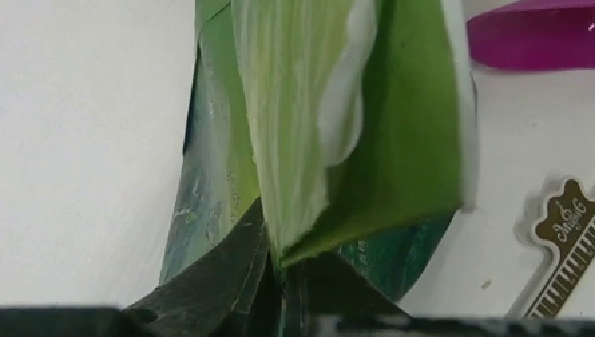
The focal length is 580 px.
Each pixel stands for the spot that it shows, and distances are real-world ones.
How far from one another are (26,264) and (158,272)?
0.086 m

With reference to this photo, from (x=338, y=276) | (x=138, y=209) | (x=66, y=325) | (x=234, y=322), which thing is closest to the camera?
(x=66, y=325)

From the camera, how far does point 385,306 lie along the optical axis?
0.080 meters

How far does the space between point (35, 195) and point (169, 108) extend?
10.3 cm

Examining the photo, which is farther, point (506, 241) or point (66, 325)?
point (506, 241)

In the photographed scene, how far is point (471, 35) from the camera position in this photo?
342 mm

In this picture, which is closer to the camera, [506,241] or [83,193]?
[506,241]

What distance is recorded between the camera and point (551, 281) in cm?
32.8

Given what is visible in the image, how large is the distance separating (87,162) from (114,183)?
25 mm

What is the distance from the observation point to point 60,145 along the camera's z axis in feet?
1.273

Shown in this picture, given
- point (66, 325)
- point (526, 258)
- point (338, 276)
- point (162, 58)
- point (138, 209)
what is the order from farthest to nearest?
point (162, 58) > point (138, 209) > point (526, 258) > point (338, 276) > point (66, 325)

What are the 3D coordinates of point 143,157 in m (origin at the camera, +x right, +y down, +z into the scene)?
(-0.100, -0.008, 0.379)

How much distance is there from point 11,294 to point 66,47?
0.170m

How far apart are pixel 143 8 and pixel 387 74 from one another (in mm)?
369

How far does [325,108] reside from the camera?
0.081 m

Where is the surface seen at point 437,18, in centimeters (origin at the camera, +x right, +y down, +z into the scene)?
(1.8, -1.9, 7.2)

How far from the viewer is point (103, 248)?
36.5 centimetres

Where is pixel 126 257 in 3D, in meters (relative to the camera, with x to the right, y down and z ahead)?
(-0.106, 0.055, 0.362)

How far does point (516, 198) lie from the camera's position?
0.347 metres

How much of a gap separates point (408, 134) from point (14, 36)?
0.414 meters

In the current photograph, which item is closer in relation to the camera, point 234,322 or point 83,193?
point 234,322

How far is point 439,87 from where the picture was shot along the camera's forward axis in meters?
0.072

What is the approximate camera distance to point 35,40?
1.355ft
